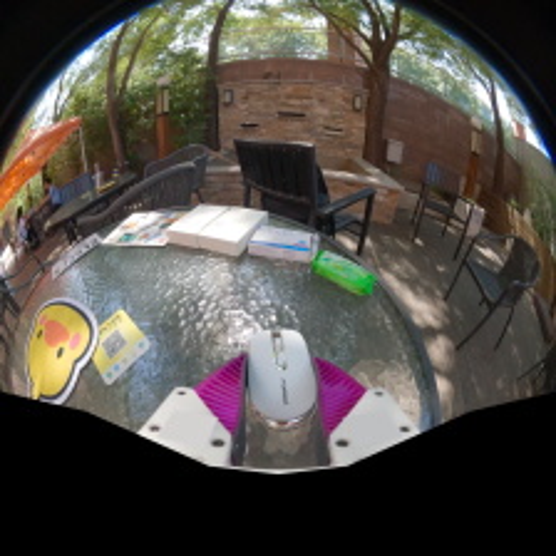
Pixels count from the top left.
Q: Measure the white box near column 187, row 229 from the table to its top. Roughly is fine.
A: Its top is 3 cm up.
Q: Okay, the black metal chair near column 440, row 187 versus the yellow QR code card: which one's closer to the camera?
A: the yellow QR code card
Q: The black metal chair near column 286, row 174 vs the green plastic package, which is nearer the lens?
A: Pretty sure it's the green plastic package.
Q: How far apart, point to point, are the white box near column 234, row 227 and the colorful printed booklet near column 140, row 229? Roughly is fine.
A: Roughly 24 cm.
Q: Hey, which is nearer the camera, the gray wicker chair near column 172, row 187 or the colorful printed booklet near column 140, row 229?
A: That would be the colorful printed booklet.
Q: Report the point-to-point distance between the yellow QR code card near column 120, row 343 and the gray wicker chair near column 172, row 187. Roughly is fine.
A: About 70 cm.
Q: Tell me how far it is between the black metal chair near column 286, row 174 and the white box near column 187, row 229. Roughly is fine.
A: Approximately 56 cm.
